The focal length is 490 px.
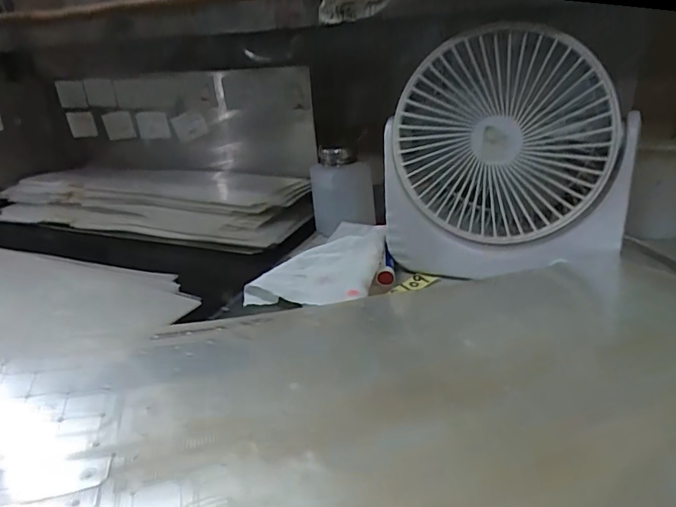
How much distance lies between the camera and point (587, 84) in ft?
1.172

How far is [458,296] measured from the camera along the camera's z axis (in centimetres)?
33.3

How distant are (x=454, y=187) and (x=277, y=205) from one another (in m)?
0.216

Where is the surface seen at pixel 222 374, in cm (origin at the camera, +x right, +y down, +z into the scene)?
(-6.4, 6.7, 27.6)

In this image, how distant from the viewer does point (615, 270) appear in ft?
1.201

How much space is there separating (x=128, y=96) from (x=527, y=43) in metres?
0.550

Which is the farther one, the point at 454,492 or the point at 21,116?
the point at 21,116

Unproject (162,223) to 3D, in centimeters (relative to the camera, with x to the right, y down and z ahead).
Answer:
(-21.0, -3.6, 59.2)

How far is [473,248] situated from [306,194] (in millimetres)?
248

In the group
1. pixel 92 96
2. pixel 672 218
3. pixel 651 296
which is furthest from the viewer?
pixel 92 96

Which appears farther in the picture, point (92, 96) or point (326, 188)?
point (92, 96)

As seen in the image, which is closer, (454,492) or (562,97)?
(454,492)

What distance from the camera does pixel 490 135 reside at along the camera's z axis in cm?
39.8

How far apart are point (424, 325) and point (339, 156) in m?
0.266

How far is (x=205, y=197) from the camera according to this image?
1.899 ft

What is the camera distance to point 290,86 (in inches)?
23.21

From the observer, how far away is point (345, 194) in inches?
20.99

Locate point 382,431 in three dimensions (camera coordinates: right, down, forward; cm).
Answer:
(2.0, 8.0, 22.3)

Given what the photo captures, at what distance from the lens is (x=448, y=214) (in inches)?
17.49

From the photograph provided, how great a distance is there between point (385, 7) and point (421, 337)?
0.268m

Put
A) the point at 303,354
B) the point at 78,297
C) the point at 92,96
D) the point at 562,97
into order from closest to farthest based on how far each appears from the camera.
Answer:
1. the point at 303,354
2. the point at 562,97
3. the point at 78,297
4. the point at 92,96

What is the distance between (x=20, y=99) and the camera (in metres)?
0.717

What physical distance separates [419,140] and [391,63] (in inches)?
7.27
